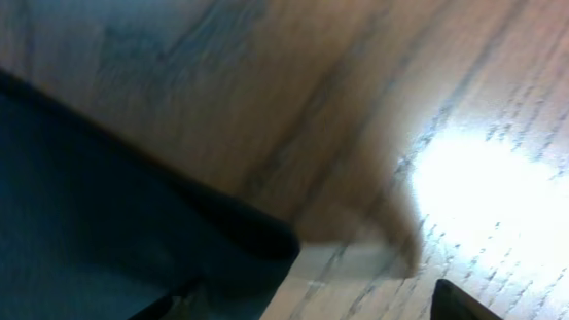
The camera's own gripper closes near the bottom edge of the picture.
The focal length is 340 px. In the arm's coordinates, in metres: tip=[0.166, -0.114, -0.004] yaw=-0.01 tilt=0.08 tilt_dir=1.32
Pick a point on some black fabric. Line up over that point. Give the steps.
Black fabric: pixel (111, 229)
Where the gripper would land: (319, 280)
Offset right in the picture: about -0.061 m
Offset up in the picture: about 0.018 m
Picture right, in the arm's axes = (cos(yaw), sin(yaw)) = (cos(-0.01), sin(-0.01)) = (1.000, -0.010)
Picture up, in the arm's axes = (-sin(yaw), cos(yaw)) = (0.010, 1.000)
Move = offset right * picture right + offset up * picture up = -0.061 * (1.000, -0.010) + 0.018 * (0.010, 1.000) = (-0.061, 0.019) m
New position = tip + move = (0.166, -0.114) + (-0.061, 0.019) = (0.105, -0.095) m
Length of the move = sqrt((-0.061)^2 + 0.019^2) = 0.064 m
Lined up before moving (within 0.02 m)? 0.064 >= 0.02, so no
